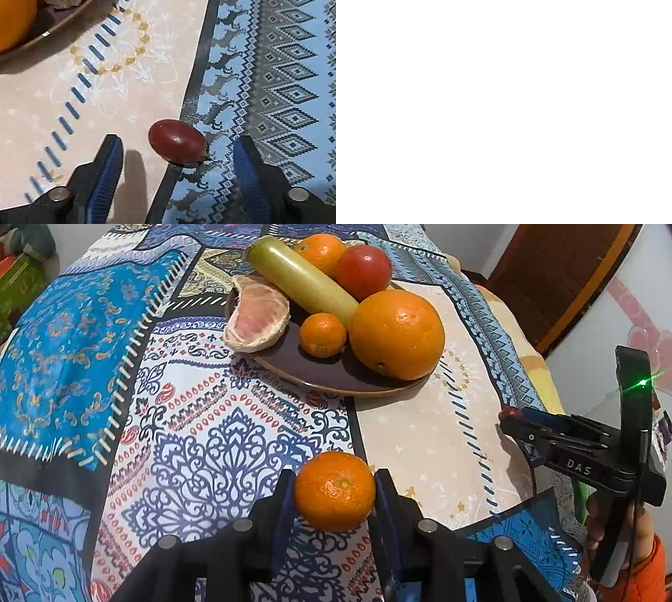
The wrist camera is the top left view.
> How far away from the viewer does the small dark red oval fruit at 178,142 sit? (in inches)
4.7 inches from the camera.
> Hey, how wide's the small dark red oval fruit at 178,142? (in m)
Approximately 0.020 meters.
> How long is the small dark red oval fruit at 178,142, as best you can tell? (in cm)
around 3.0 centimeters
